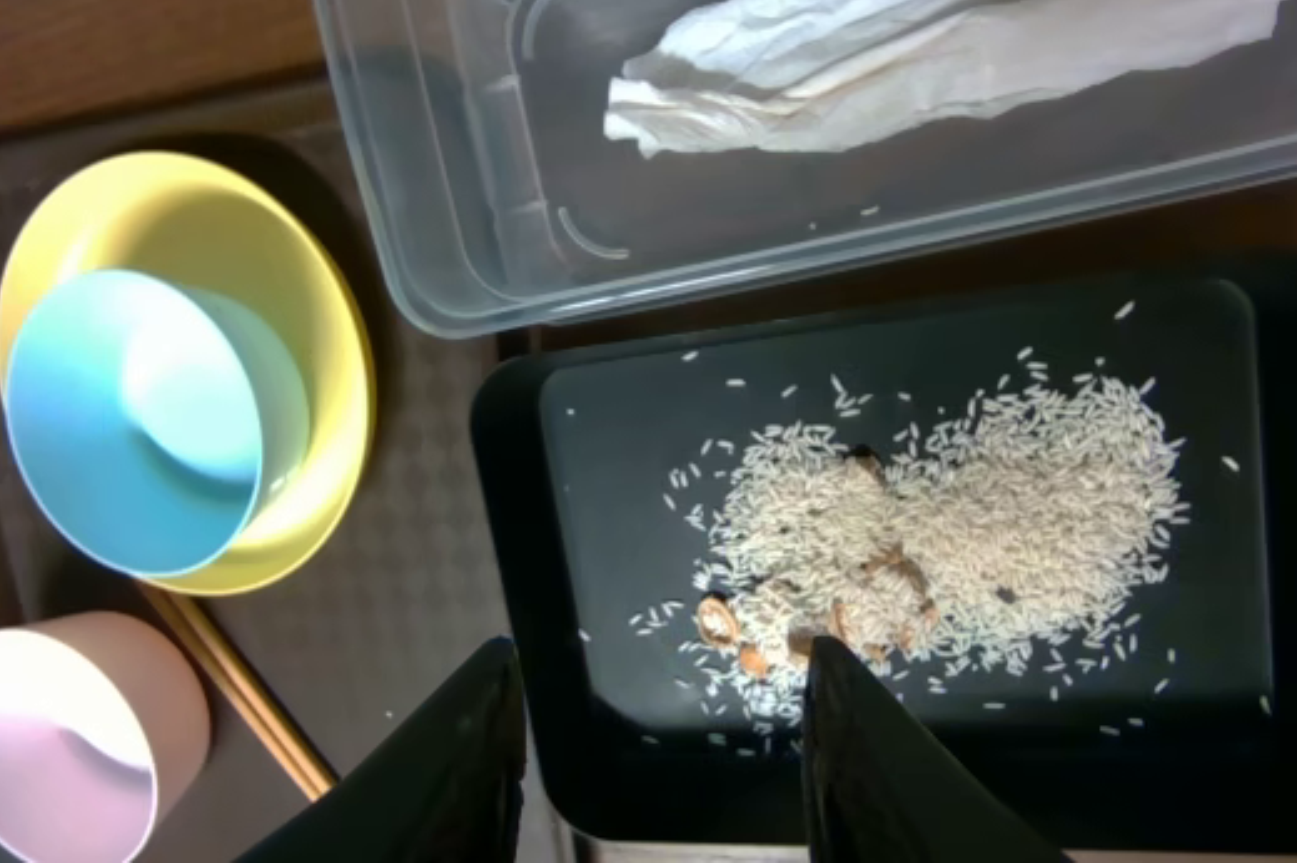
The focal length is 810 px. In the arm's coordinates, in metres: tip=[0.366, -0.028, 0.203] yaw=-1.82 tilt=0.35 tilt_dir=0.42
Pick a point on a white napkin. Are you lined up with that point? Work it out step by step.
White napkin: at (846, 53)
Going straight down, the gripper lands at: (783, 418)
Offset right in the image ≈ 0.017 m
Offset up in the image ≈ 0.121 m
Image right, in the arm's axes = (cos(yaw), sin(yaw)) = (cos(-1.82), sin(-1.82)) = (-0.247, -0.969)
Image up, in the arm's axes = (-sin(yaw), cos(yaw)) = (0.969, -0.247)
Move = offset right × image right + offset up × image up = 0.017 × (-0.247, -0.969) + 0.121 × (0.969, -0.247) = (0.113, -0.046) m
Target = tip + move = (0.366, -0.028) + (0.113, -0.046) = (0.479, -0.074) m
Distance to move = √(0.113² + (-0.046)²) = 0.122 m
Lined up (within 0.02 m)? 0.122 ≥ 0.02, so no
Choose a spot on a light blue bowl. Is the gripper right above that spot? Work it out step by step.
Light blue bowl: at (158, 415)
Going straight down, the gripper lands at: (783, 418)
Offset right in the image ≈ -0.277 m
Offset up in the image ≈ -0.011 m
Image right, in the arm's axes = (cos(yaw), sin(yaw)) = (cos(-1.82), sin(-1.82)) = (-0.247, -0.969)
Image up, in the arm's axes = (-sin(yaw), cos(yaw)) = (0.969, -0.247)
Move = offset right × image right + offset up × image up = -0.277 × (-0.247, -0.969) + (-0.011) × (0.969, -0.247) = (0.058, 0.271) m
Target = tip + move = (0.366, -0.028) + (0.058, 0.271) = (0.424, 0.243) m
Distance to move = √(0.058² + 0.271²) = 0.277 m
Lined up (within 0.02 m)? 0.277 ≥ 0.02, so no
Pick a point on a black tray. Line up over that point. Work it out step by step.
Black tray: at (1223, 779)
Going straight down, the gripper lands at: (783, 418)
Offset right in the image ≈ 0.156 m
Offset up in the image ≈ -0.119 m
Image right, in the arm's axes = (cos(yaw), sin(yaw)) = (cos(-1.82), sin(-1.82)) = (-0.247, -0.969)
Image up, in the arm's axes = (-sin(yaw), cos(yaw)) = (0.969, -0.247)
Move = offset right × image right + offset up × image up = 0.156 × (-0.247, -0.969) + (-0.119) × (0.969, -0.247) = (-0.154, -0.122) m
Target = tip + move = (0.366, -0.028) + (-0.154, -0.122) = (0.212, -0.150) m
Distance to move = √((-0.154)² + (-0.122)²) = 0.196 m
Lined up already (within 0.02 m)? 0.196 ≥ 0.02, so no
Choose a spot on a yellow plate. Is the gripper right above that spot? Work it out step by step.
Yellow plate: at (153, 213)
Going straight down, the gripper lands at: (783, 418)
Offset right in the image ≈ -0.267 m
Offset up in the image ≈ 0.077 m
Image right, in the arm's axes = (cos(yaw), sin(yaw)) = (cos(-1.82), sin(-1.82)) = (-0.247, -0.969)
Image up, in the arm's axes = (-sin(yaw), cos(yaw)) = (0.969, -0.247)
Move = offset right × image right + offset up × image up = -0.267 × (-0.247, -0.969) + 0.077 × (0.969, -0.247) = (0.141, 0.240) m
Target = tip + move = (0.366, -0.028) + (0.141, 0.240) = (0.507, 0.212) m
Distance to move = √(0.141² + 0.240²) = 0.278 m
Lined up (within 0.02 m)? 0.278 ≥ 0.02, so no
